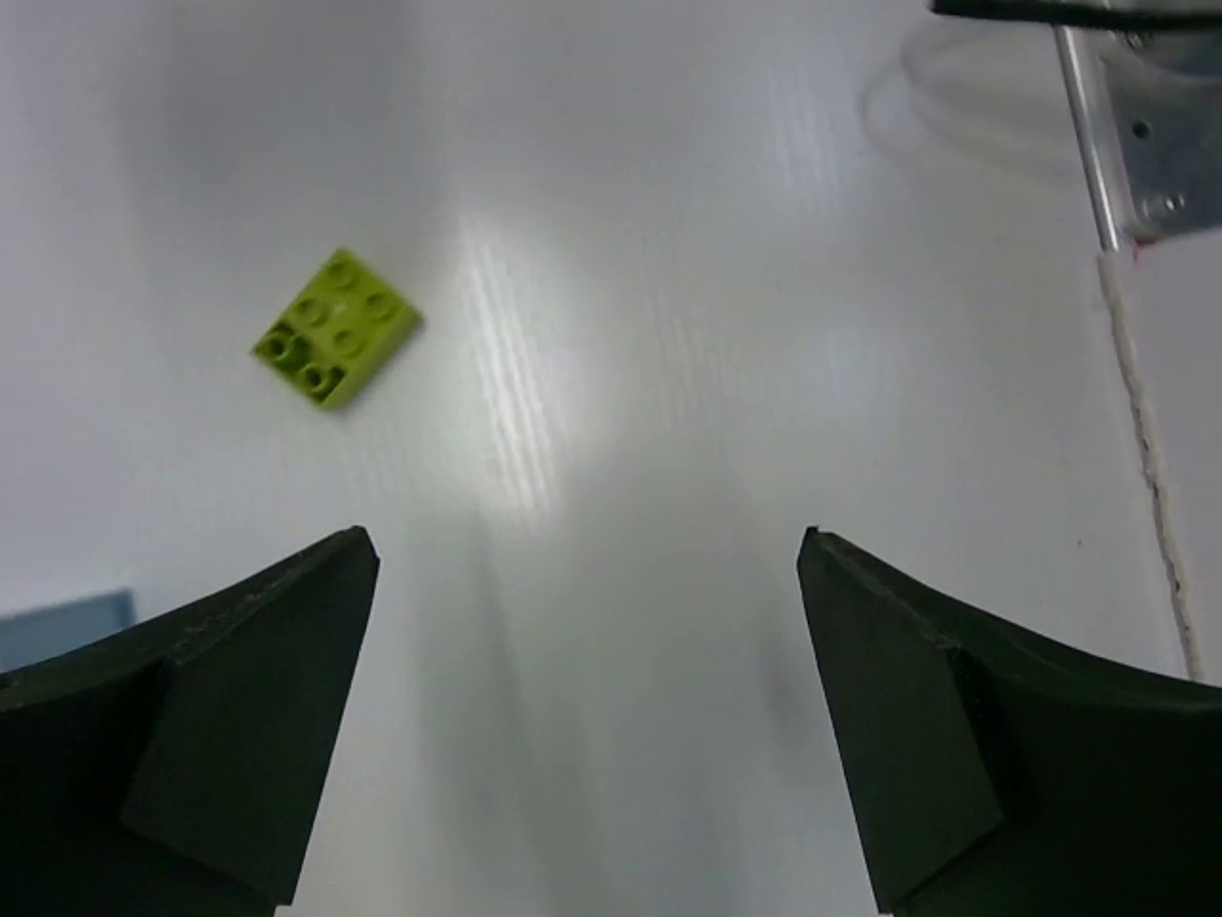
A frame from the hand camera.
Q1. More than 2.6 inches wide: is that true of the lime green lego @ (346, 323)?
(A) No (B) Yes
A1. (A) No

